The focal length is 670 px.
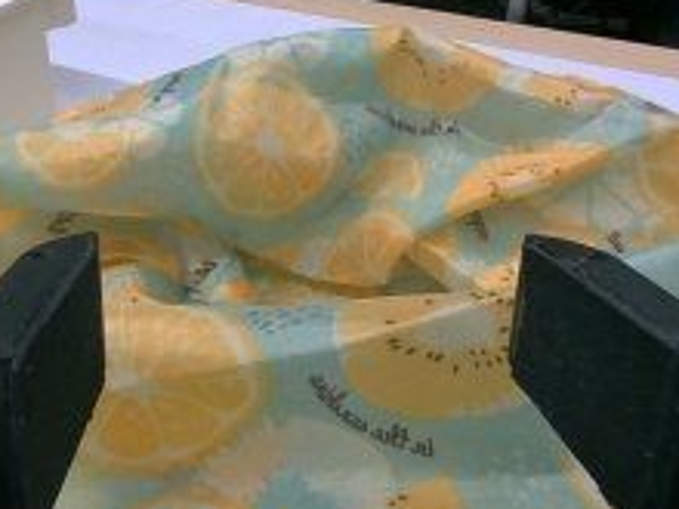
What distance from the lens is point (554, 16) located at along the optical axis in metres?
1.801

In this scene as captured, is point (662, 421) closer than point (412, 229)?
Yes

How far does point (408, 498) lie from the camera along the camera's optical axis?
0.147 metres

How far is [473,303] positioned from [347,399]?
0.107 ft

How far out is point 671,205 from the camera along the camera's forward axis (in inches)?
8.28

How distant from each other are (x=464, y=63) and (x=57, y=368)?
0.177 meters

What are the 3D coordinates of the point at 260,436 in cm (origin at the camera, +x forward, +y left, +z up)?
(14.6, 1.8, -4.0)

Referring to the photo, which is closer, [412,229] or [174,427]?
[174,427]

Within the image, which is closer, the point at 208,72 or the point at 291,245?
the point at 208,72

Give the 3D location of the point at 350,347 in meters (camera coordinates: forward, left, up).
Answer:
(0.136, -0.002, -0.018)

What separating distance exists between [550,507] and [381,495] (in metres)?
0.035

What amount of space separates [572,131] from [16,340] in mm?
184

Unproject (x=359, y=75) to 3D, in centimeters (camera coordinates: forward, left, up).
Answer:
(22.2, -0.6, 5.9)

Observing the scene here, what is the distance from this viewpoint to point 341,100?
0.223 m

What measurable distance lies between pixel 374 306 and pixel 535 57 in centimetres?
34.4

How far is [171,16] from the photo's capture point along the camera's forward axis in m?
0.461

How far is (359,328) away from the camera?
13.7 cm

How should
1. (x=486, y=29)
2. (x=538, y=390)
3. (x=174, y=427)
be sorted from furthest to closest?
(x=486, y=29) → (x=174, y=427) → (x=538, y=390)

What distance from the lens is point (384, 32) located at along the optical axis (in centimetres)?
22.2

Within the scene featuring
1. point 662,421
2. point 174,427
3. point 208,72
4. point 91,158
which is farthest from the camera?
point 208,72

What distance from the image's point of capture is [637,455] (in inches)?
3.13

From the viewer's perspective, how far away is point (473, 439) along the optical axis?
0.495ft

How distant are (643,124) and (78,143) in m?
0.163
